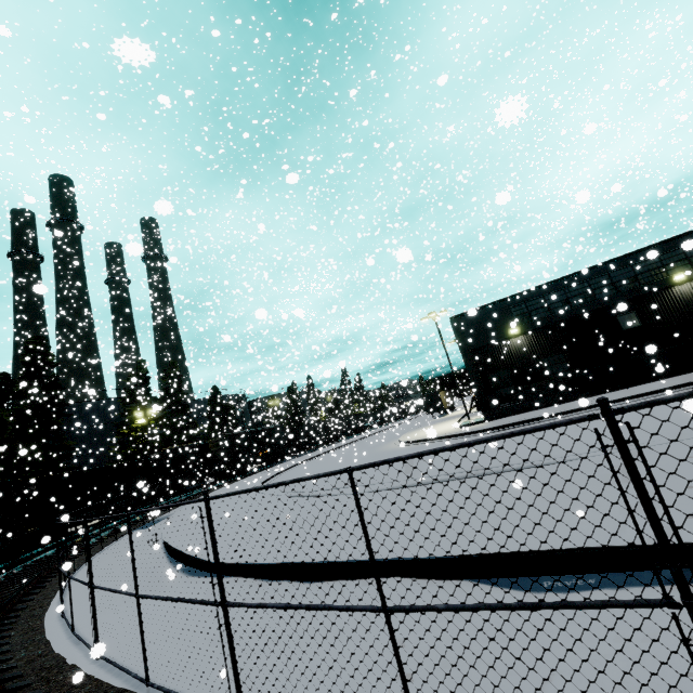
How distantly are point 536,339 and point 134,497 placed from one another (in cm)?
3424

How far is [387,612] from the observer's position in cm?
259

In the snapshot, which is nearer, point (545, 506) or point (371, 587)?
point (371, 587)

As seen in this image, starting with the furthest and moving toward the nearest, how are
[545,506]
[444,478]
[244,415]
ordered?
1. [244,415]
2. [444,478]
3. [545,506]

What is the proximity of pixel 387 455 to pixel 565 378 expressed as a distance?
12.8 meters

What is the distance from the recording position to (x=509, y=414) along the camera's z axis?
936 inches

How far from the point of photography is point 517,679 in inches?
117

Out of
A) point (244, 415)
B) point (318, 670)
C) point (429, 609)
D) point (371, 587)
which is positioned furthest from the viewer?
point (244, 415)

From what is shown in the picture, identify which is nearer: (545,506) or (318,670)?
(318,670)

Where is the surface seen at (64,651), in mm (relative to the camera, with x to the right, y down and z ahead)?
(-5012, 5416, 6156)

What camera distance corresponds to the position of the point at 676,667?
2.69 m

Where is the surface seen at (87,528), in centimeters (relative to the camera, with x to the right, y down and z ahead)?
(-442, 311, 591)

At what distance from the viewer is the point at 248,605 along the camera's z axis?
3316 millimetres

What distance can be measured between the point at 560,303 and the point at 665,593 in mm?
25242

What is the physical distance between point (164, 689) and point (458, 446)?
477 centimetres

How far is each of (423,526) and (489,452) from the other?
8721mm

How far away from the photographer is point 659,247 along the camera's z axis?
21312mm

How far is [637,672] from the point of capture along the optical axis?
8.96ft

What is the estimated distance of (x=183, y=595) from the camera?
290 inches

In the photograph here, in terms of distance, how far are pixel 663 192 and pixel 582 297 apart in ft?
65.7

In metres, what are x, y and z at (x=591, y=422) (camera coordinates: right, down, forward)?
(10.34, 3.22, 14.61)

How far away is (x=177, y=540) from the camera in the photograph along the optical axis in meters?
12.5
